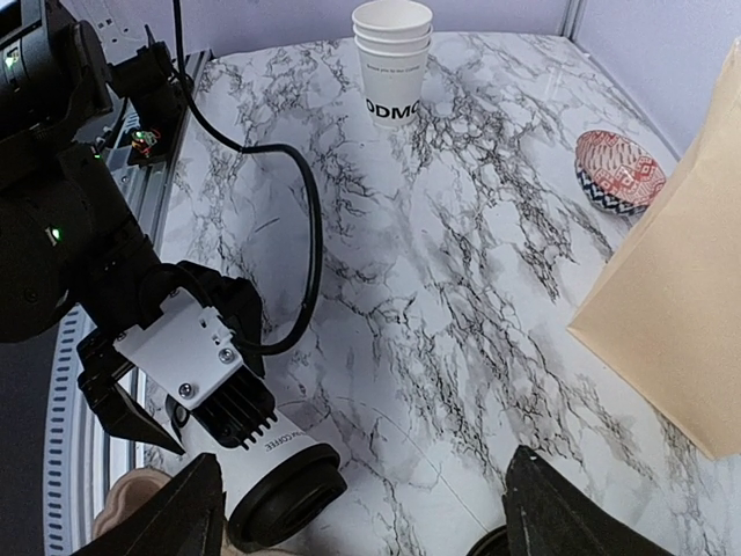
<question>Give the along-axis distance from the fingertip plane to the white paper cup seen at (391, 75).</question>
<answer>~15.7 inches</answer>
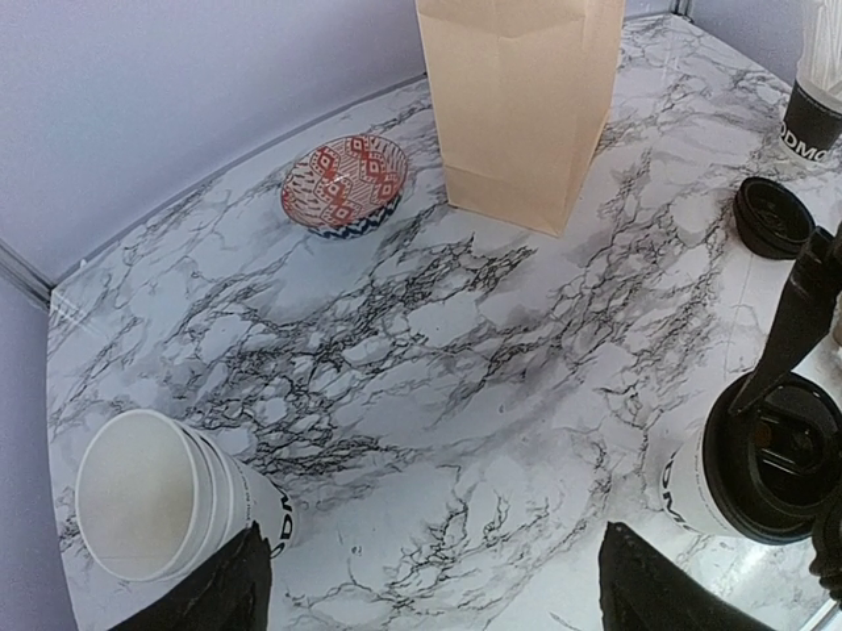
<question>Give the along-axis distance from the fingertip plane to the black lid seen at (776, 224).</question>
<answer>~10.8 inches</answer>
